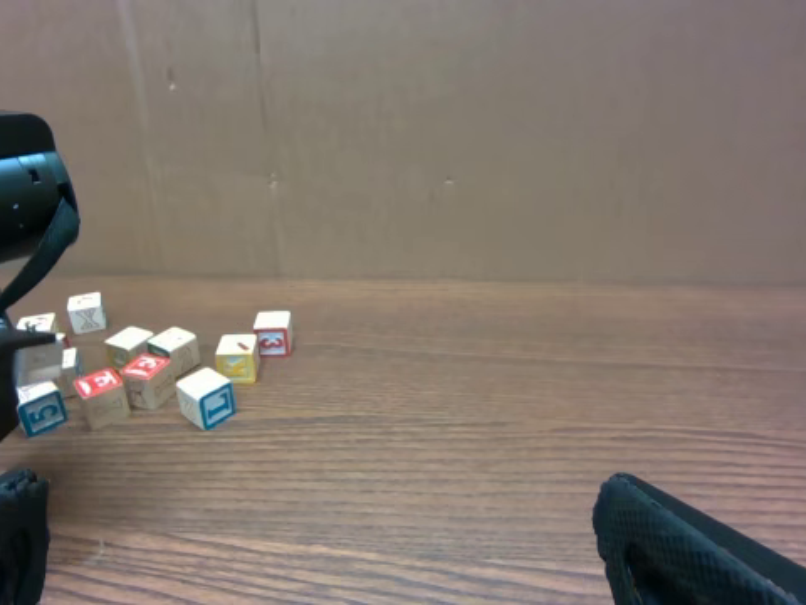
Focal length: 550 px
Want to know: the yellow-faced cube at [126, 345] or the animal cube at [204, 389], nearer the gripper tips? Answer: The animal cube
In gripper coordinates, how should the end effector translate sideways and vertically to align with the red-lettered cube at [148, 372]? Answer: Left 14.7 cm and down 15.4 cm
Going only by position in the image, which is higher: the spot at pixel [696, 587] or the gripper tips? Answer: The gripper tips
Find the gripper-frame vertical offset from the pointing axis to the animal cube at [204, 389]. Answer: Down 15.2 cm
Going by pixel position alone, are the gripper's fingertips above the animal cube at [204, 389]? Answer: No
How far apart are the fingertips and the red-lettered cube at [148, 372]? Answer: 35.8 cm
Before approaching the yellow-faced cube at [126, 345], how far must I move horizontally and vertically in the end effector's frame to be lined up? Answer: Left 17.9 cm and down 15.4 cm
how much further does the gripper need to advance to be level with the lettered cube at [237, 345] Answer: 32.1 cm
